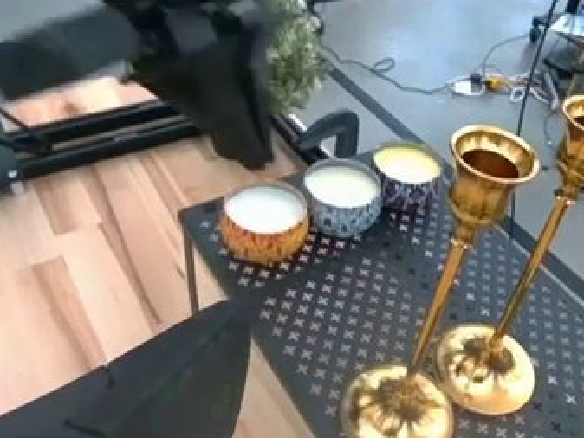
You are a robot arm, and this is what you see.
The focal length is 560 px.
How far are the fingers' ends from the shiny brass candlestick at pixel column 397, row 409? Answer in inches. Tell me briefly.
Approximately 9.0 in.
